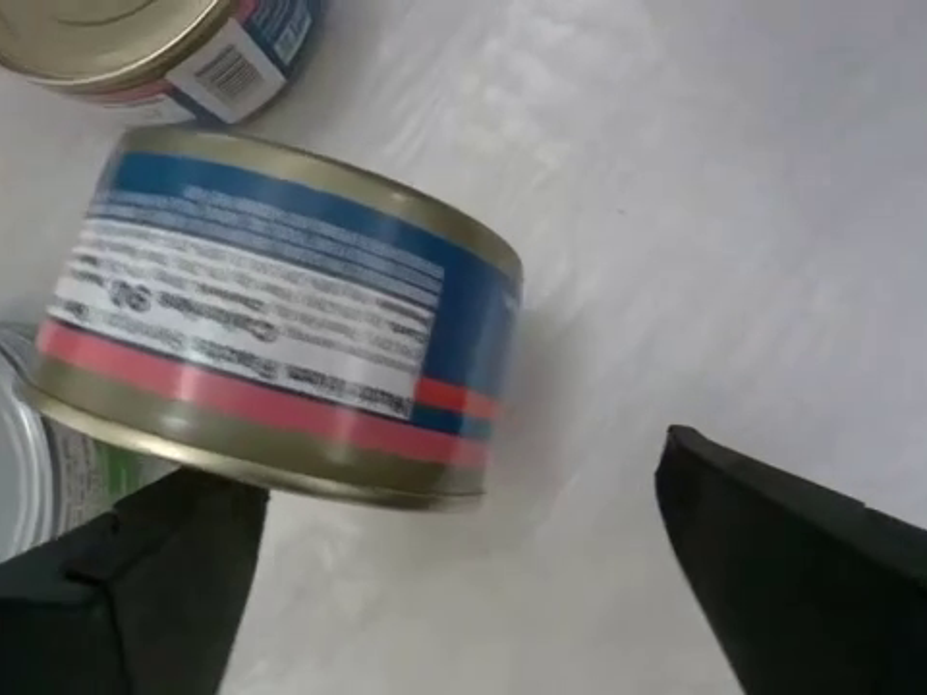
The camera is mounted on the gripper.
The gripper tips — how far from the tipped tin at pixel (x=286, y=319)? 4.6 centimeters
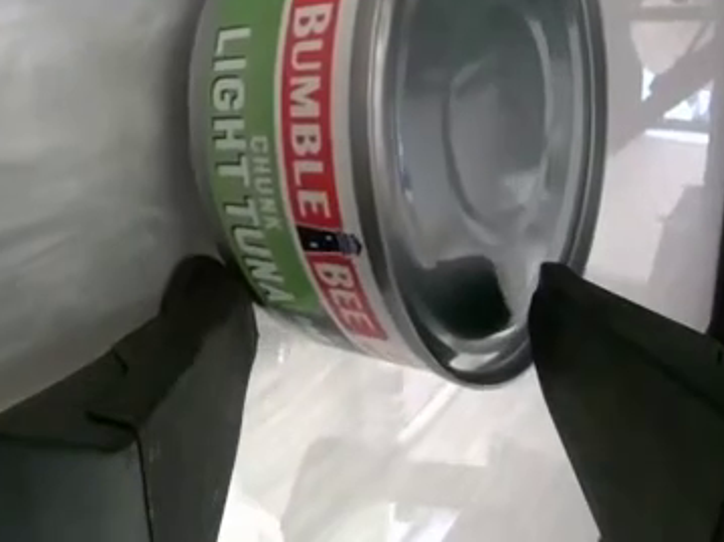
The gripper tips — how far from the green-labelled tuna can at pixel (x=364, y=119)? 4.3 centimeters
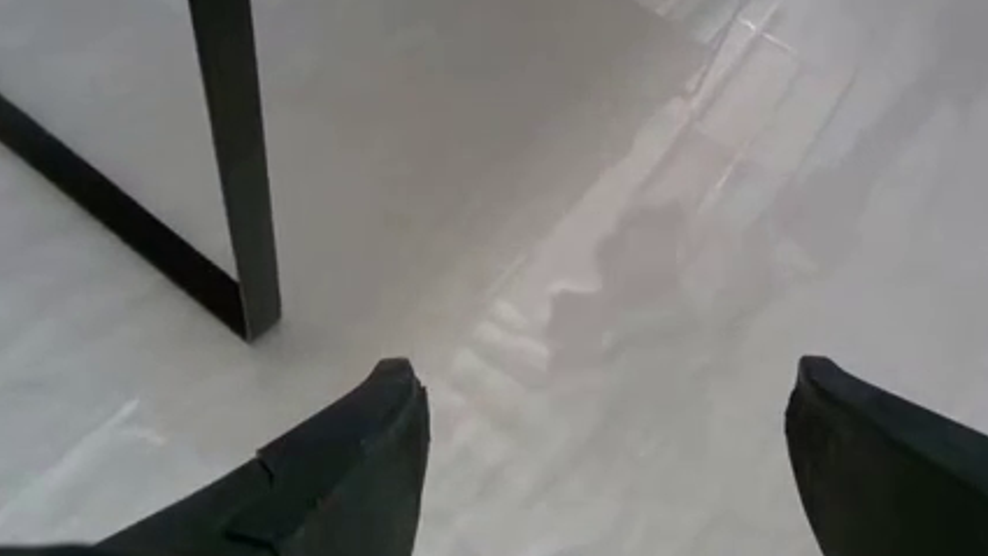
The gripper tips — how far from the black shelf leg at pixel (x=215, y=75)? 8.8 centimeters
